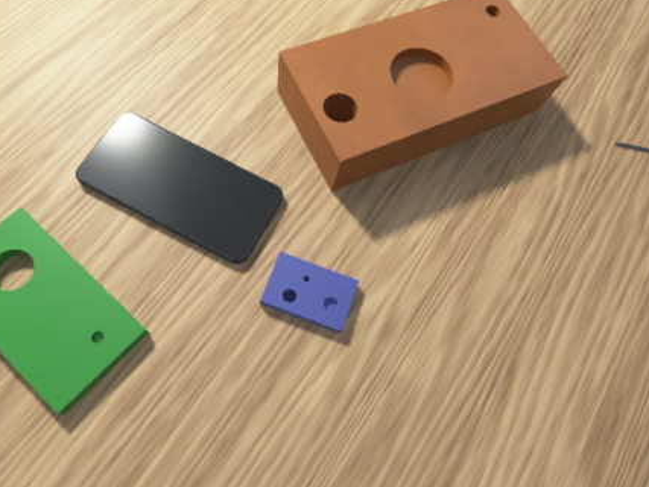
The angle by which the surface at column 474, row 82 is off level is 0 deg.
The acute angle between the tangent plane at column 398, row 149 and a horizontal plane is 90 deg.
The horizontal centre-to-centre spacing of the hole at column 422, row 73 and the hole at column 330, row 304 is 19.6 cm.
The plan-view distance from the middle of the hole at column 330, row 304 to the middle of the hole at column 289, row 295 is 3.1 cm.
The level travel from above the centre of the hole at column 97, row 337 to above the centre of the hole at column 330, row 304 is 16.3 cm.
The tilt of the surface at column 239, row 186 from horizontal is 0 deg.
